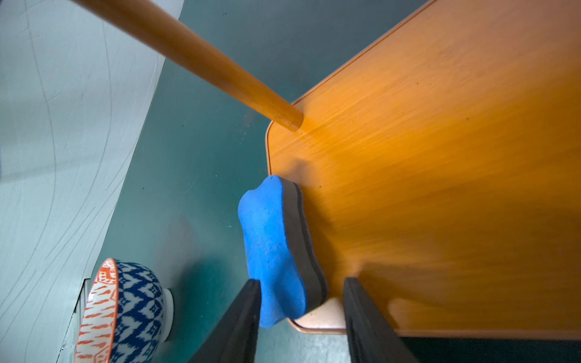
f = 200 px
Prompt: how far from the blue eraser are the gripper tips right now
Round it. Say it as you would aloud.
Response: two centimetres

